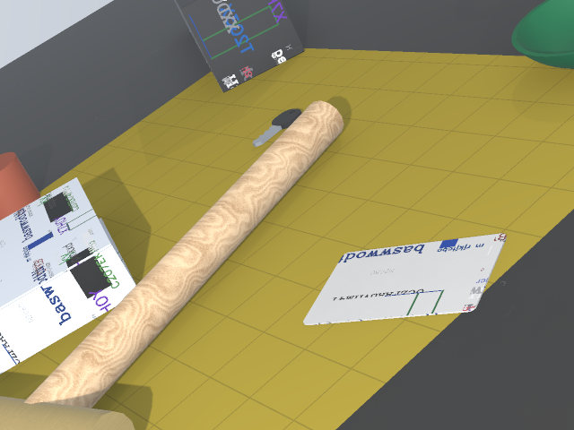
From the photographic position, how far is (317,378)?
468 millimetres

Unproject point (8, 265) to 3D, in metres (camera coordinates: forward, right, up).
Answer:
(0.631, -0.157, -0.029)

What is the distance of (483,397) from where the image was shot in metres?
0.41

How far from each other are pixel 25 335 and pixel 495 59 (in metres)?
0.31

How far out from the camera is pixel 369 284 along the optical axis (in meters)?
0.51

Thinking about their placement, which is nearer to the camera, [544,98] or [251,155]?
[544,98]

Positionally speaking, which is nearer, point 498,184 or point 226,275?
point 498,184

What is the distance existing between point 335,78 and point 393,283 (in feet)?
0.91

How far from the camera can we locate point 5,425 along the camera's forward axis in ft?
1.63

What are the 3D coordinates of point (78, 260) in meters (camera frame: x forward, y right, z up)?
(0.594, -0.111, -0.024)

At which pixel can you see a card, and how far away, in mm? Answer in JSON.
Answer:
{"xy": [408, 280], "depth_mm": 499}

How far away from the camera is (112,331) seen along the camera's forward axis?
530mm

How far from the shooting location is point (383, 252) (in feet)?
1.74

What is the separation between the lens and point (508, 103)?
0.61m

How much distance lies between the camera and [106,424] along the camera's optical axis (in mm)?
466

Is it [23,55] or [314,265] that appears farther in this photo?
[23,55]

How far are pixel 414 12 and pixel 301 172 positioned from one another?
0.22m

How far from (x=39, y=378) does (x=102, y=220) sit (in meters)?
0.16
